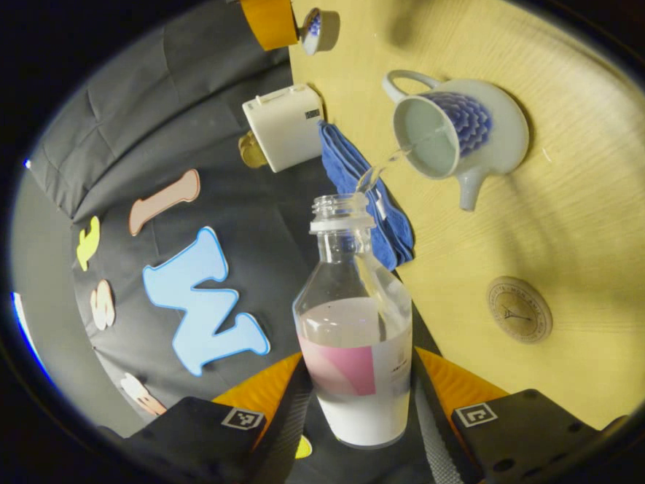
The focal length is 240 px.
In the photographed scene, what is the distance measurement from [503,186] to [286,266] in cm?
47.6

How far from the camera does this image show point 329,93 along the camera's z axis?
0.402m

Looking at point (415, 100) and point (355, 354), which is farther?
point (415, 100)

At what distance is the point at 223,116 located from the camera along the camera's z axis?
734 millimetres

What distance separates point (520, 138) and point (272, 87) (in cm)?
99.4

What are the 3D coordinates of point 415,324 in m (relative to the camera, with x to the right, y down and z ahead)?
(0.224, 0.230, 0.503)

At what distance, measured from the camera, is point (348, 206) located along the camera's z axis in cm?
10.5

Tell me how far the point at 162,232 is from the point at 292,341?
1.781ft

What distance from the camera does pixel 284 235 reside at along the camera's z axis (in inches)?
22.42

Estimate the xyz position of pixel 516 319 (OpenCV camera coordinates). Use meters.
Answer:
(0.250, 0.114, 0.210)

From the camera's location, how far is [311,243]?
1.834ft

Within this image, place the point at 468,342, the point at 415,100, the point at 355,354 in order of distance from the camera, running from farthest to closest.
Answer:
the point at 468,342, the point at 415,100, the point at 355,354

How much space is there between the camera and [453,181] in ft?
0.773

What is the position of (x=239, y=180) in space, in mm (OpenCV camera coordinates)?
(-246, -204, 631)

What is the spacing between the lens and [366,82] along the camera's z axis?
27.2 cm

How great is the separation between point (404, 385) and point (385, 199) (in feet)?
1.160

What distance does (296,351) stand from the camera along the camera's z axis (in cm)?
49.0

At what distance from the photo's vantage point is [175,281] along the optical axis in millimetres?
557

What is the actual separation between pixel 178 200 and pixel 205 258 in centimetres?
26.5

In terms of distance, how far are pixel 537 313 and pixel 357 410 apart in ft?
0.780

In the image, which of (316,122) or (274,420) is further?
(316,122)

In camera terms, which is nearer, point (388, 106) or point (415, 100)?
point (415, 100)

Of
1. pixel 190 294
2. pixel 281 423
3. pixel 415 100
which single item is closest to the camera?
pixel 281 423
